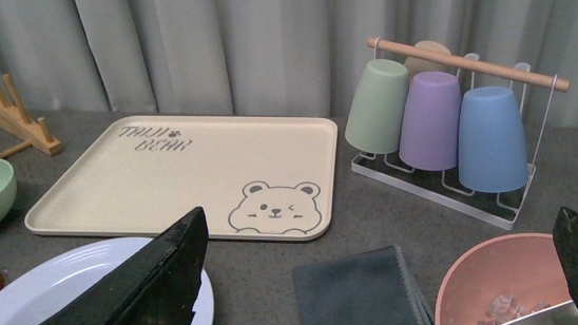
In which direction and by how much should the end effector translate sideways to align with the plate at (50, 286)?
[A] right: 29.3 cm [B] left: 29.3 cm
B
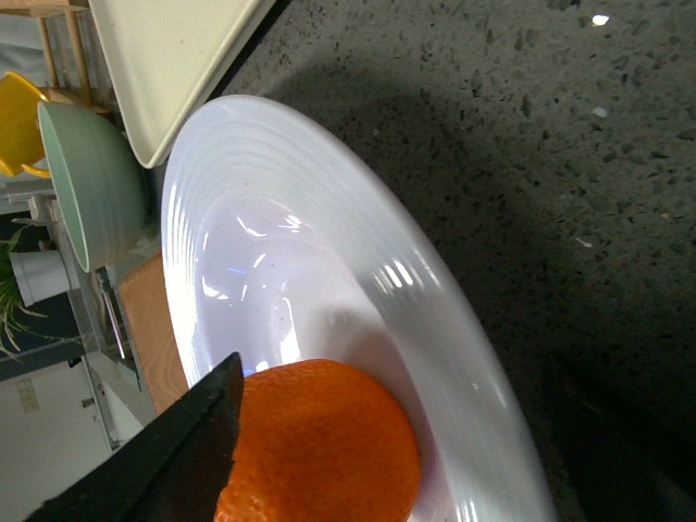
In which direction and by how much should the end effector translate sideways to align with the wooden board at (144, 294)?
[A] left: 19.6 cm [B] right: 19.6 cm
A
